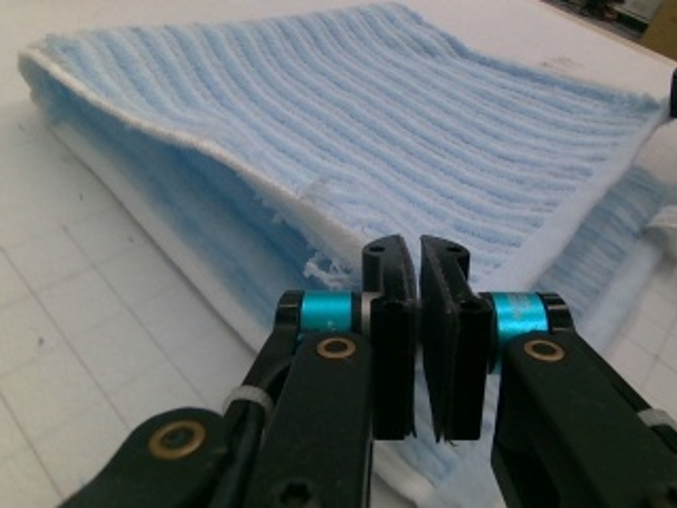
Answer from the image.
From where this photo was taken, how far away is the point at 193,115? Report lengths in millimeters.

228 millimetres

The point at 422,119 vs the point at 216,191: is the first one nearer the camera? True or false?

false

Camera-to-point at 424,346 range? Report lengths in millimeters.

91 millimetres

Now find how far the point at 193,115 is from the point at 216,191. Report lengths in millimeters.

70 millimetres

